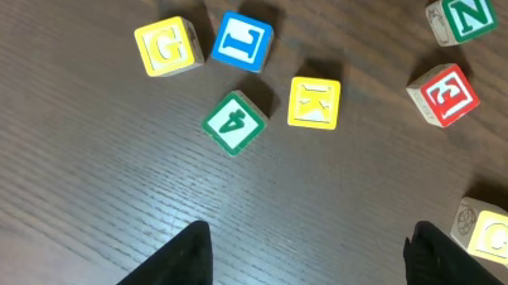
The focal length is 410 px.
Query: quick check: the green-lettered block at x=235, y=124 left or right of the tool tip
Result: Left
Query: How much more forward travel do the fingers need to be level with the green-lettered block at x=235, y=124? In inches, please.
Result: 5.8in
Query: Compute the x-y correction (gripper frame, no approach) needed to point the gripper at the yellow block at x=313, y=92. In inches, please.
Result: 0.2in to the right, 1.3in down
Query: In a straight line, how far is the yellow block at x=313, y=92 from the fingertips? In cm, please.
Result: 16.1cm
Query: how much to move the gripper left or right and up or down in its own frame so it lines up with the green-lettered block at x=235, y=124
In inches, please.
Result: 1.7in to the left, 2.0in down
